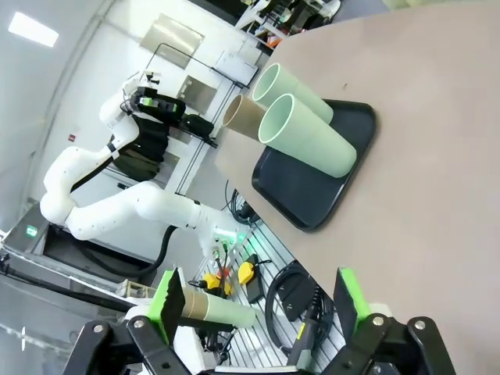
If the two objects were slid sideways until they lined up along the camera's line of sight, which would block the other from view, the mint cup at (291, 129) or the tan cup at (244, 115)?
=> the mint cup
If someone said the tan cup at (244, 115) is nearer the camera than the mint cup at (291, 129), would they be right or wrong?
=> wrong
